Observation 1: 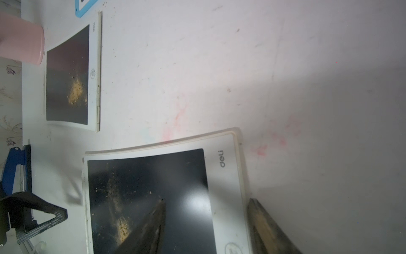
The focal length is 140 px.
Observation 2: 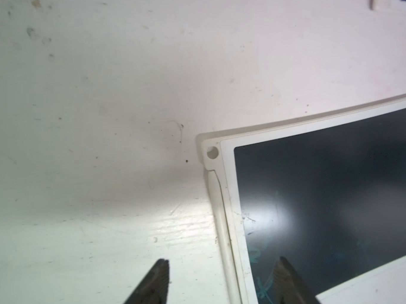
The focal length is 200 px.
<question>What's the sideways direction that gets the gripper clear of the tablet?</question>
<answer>Left.</answer>
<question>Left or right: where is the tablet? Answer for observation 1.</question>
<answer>Left.</answer>
